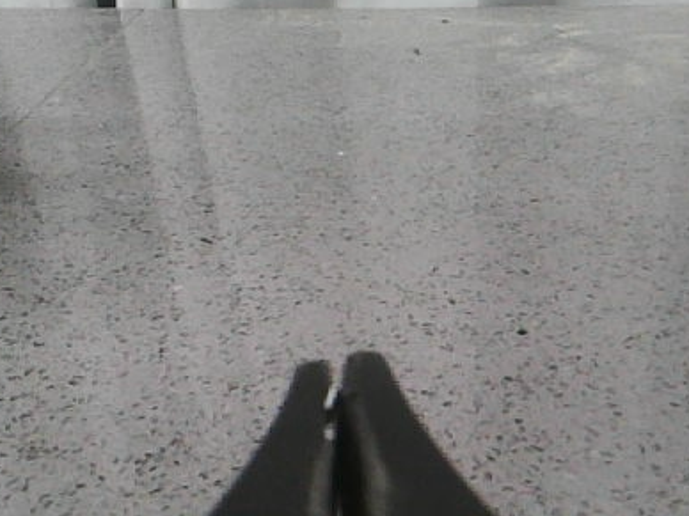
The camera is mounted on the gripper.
**Now find how far the point at (x=176, y=438) is from the point at (x=645, y=449). I need it in cm. Answer in a sentence.**
The estimated distance from the point at (x=176, y=438) to the point at (x=645, y=449) is 12.3cm.

**How far back from the lens is the point at (x=283, y=355)? I need it in cm. Answer in a sentence.**
Relative to the camera, the point at (x=283, y=355) sits at a depth of 27.1cm.

**Is the point at (x=176, y=438) more in the foreground than the point at (x=398, y=181)?**
Yes.

**does the point at (x=396, y=353) sit closer to the lens than the point at (x=290, y=490) does**
No.

**Checking: how far is the point at (x=403, y=18) from my camera right now? I need it in cm. Answer in a sentence.**
The camera is separated from the point at (x=403, y=18) by 61.7cm.

**Find the distance between the point at (x=290, y=490) and the point at (x=283, y=355). I need it in cm. Answer in a sentence.**
The direct distance between the point at (x=290, y=490) and the point at (x=283, y=355) works out to 18.9cm.

**I need to know if the point at (x=645, y=449) is closer than 40cm to the camera.**
Yes.

